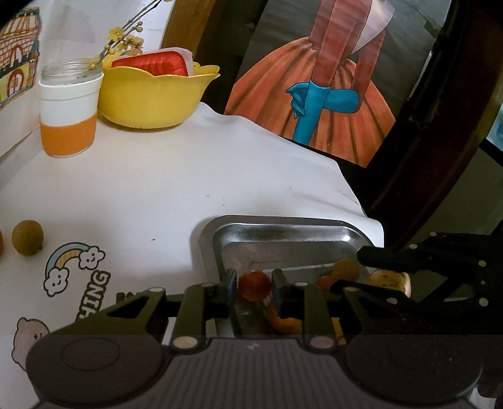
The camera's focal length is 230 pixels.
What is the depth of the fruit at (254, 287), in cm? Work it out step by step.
Physical span ~ 2.2 cm
Edges: (254, 270), (254, 301)
Span in pixels = 301 - 270 = 31 px
Distance from the camera = focal length * physical span / span in pixels = 230 * 2.2 / 31 = 16.3 cm
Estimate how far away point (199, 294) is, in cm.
9.6
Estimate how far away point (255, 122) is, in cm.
70.2
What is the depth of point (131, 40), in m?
0.200
